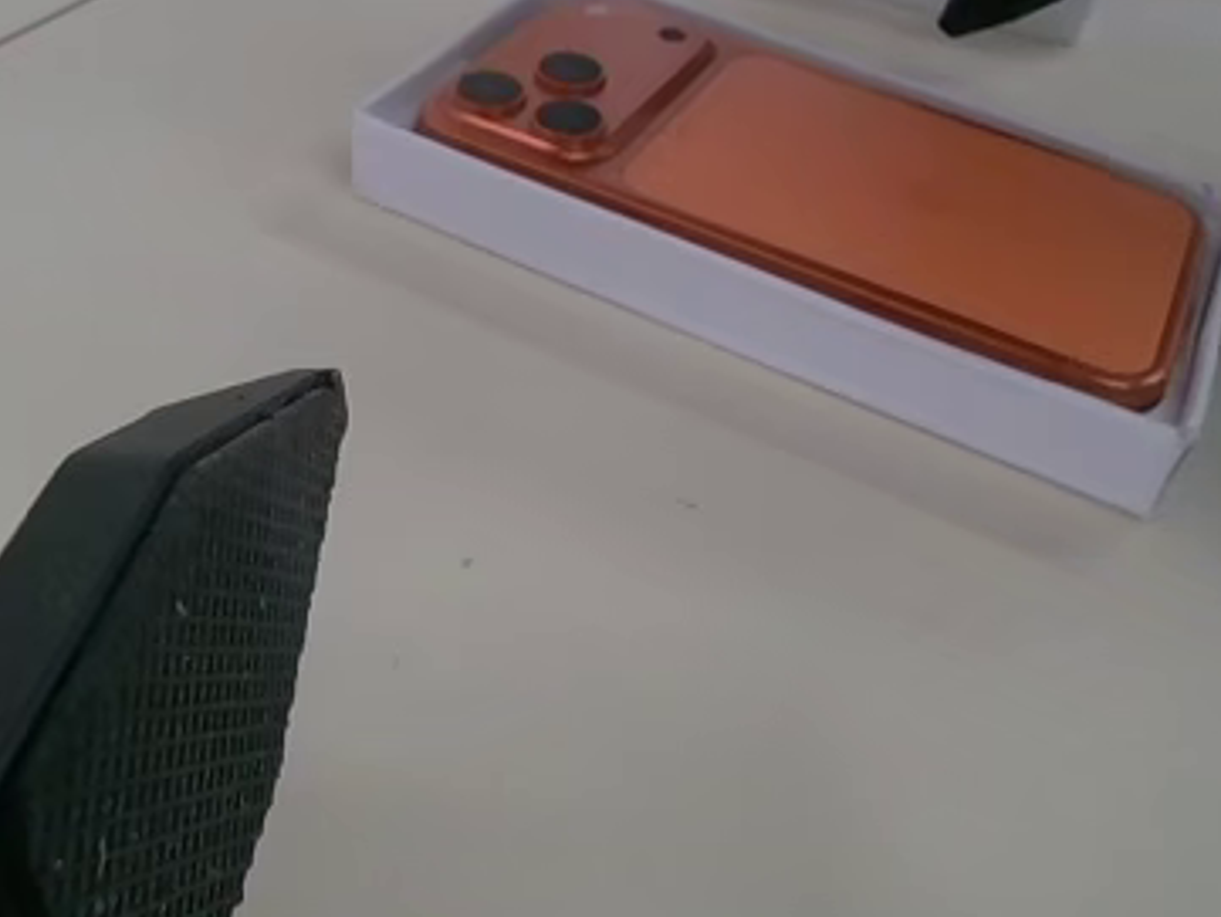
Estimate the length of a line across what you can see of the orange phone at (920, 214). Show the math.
Physical size ≈ 15.3 cm
Endpoints: (486, 54), (1190, 315)
Size in pixels = √((1190 − 486)² + (315 − 54)²) = 751 px
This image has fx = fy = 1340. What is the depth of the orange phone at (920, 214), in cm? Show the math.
Depth = focal length × physical size / size in pixels = 1340 × 15.3 / 751 = 27.3 cm
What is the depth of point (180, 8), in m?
0.329
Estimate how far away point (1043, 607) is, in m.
0.216
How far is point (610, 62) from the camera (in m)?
0.293
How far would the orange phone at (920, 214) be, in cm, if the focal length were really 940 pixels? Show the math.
Depth = focal length × physical size / size in pixels = 940 × 15.3 / 751 = 19.2 cm
